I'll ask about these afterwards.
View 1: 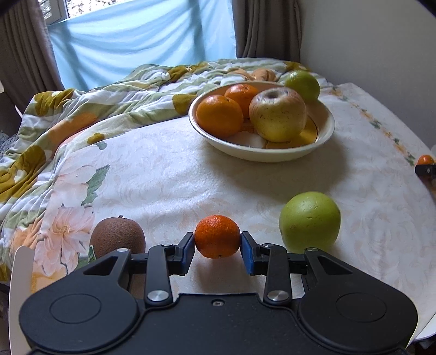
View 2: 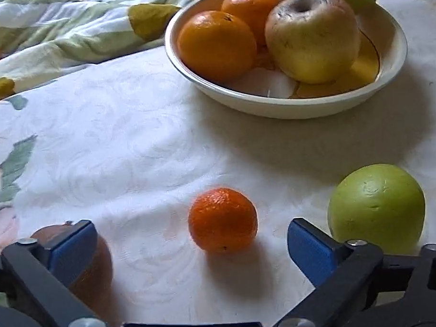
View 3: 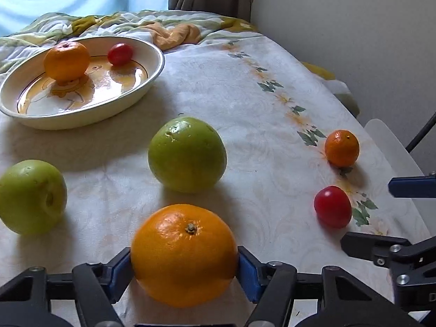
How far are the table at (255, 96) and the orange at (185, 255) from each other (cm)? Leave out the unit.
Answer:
23.5
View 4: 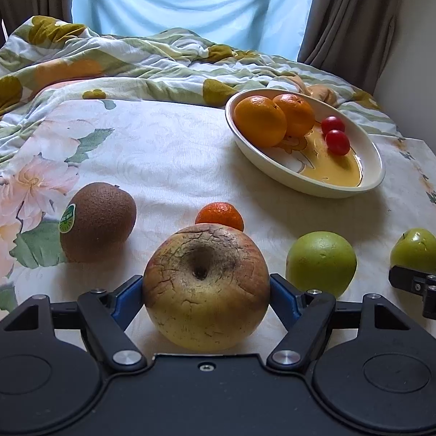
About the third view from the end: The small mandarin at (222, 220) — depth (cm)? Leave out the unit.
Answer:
16.7
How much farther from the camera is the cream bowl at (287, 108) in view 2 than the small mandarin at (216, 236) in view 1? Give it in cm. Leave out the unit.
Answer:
8.5
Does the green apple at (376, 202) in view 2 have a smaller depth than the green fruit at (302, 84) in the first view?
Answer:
Yes
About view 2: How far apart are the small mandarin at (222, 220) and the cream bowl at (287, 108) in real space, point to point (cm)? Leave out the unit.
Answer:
8.4
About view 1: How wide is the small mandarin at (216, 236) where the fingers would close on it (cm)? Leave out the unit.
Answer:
3.1
